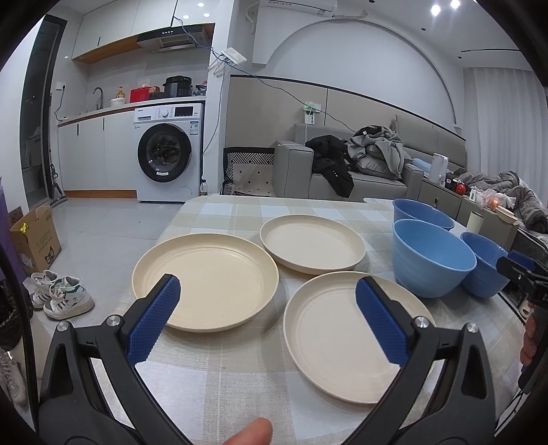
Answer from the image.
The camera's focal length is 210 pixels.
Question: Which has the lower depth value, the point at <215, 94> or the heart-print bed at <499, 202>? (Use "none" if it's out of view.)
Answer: none

